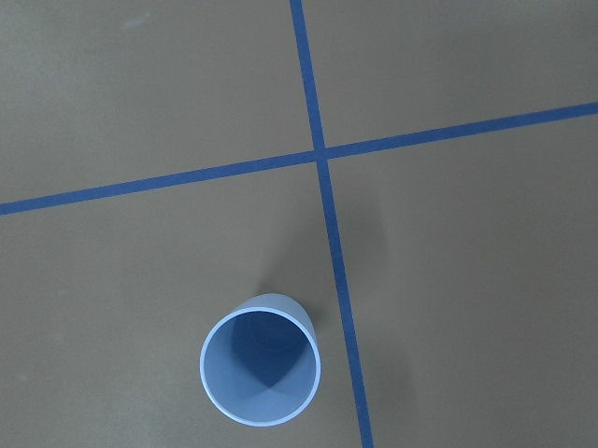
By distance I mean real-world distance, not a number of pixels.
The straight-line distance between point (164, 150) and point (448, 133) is 24.9 centimeters.
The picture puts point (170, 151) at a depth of 38.8 centimeters.
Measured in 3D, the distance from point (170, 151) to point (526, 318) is 34.7 centimeters.
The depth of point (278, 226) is 38.7 centimeters.
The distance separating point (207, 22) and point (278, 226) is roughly 18.9 centimeters.
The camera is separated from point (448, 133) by 37.6 centimeters.
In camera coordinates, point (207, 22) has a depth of 38.1 centimeters.
